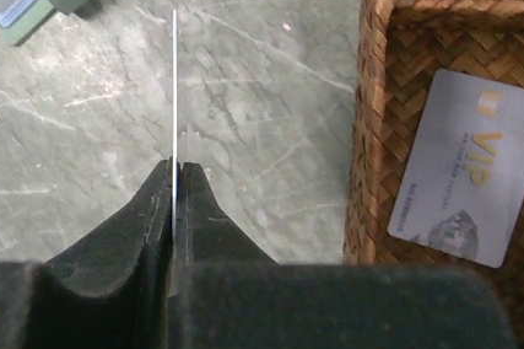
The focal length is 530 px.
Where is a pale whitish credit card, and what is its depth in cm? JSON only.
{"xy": [486, 117], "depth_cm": 25.4}
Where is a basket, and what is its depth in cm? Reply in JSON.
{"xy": [480, 9], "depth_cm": 18.3}
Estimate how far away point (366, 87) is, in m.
0.21
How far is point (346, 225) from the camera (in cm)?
26.8
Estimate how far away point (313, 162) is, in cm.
27.6
